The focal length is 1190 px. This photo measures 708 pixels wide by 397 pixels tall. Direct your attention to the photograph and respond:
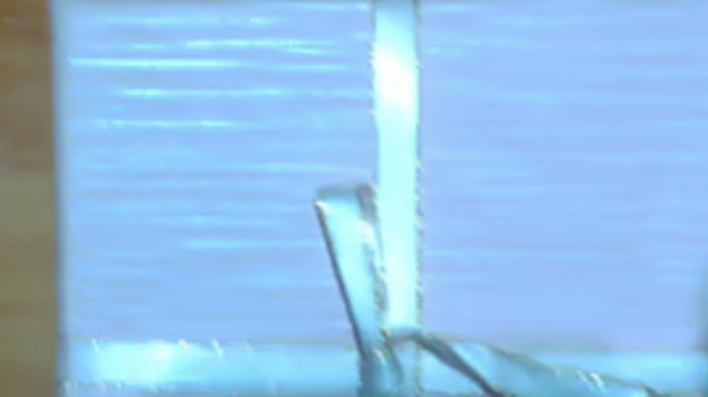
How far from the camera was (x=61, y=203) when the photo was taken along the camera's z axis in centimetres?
24.3

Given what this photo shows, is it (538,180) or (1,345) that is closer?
(538,180)

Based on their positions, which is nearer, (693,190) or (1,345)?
(693,190)

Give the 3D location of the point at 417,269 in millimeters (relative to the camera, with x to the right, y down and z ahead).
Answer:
(13, 15, 249)

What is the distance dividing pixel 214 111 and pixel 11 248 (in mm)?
99

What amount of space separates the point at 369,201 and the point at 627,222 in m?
0.053

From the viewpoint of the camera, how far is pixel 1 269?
31.5 cm

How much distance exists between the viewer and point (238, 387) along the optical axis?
0.799 feet

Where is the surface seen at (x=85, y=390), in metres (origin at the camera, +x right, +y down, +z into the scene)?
(-0.055, 0.040, 0.241)

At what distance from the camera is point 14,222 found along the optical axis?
0.316m

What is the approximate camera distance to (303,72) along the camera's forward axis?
24.8 centimetres

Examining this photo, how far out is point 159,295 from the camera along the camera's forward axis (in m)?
0.243

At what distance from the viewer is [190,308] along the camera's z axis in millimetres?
244

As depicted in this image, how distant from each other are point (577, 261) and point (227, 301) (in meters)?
0.073

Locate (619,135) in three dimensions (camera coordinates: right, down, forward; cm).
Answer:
(5.4, -1.3, 25.4)

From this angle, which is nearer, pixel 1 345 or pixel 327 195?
pixel 327 195

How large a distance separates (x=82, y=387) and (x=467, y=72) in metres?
0.103

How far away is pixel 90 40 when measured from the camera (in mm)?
244

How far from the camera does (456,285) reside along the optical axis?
24.9cm
